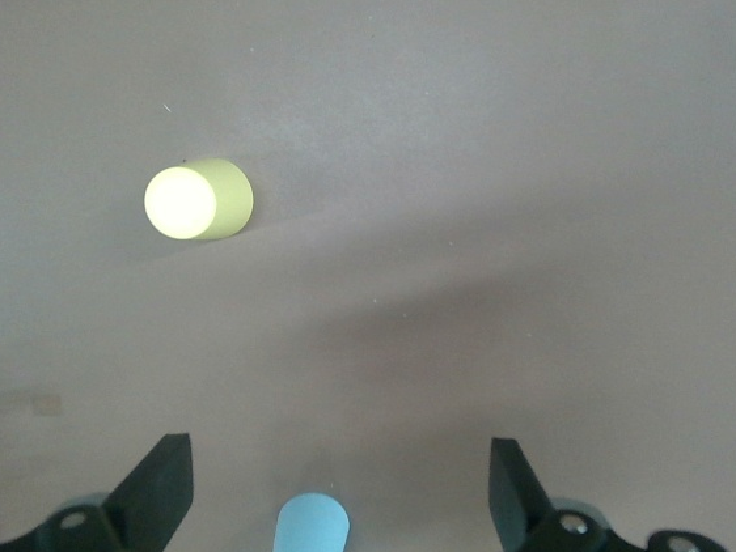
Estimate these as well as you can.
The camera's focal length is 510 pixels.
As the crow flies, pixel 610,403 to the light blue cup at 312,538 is 318 millimeters.
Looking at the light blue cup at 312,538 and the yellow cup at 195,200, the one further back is the light blue cup.
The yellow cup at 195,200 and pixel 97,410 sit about 274 millimeters from each other.
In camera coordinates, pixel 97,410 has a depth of 523 millimeters.
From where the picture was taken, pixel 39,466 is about 538 millimeters away.
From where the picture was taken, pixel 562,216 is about 468 millimeters away.
